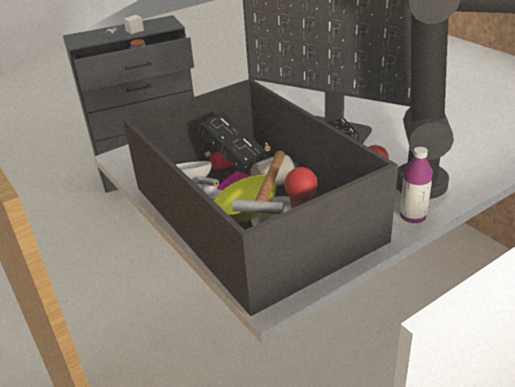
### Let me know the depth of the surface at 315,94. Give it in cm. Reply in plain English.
Around 205 centimetres.

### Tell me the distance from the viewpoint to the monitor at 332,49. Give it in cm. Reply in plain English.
Maybe 164 centimetres.

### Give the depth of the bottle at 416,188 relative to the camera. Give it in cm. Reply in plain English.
Roughly 136 centimetres from the viewpoint.

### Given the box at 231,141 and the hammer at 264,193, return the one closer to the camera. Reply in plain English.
The nearer one is the hammer.

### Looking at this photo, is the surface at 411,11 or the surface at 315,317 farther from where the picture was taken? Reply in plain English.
The farther one is the surface at 315,317.

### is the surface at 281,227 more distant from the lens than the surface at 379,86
no

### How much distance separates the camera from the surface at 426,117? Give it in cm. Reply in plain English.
139 centimetres or so.

